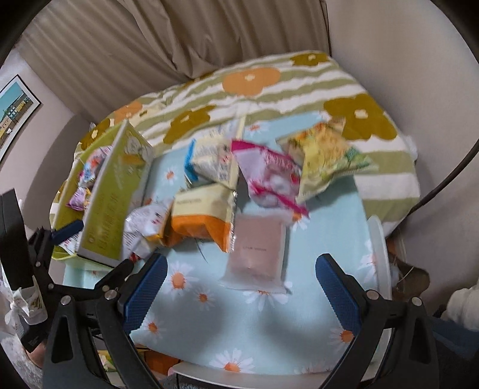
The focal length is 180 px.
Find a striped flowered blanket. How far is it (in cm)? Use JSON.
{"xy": [269, 96], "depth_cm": 63.6}
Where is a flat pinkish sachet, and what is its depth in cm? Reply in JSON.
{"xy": [257, 251], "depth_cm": 19.4}
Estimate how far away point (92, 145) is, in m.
0.348
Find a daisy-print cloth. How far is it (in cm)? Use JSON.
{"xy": [263, 335], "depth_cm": 17.1}
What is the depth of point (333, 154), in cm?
17.8
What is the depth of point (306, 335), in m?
0.156
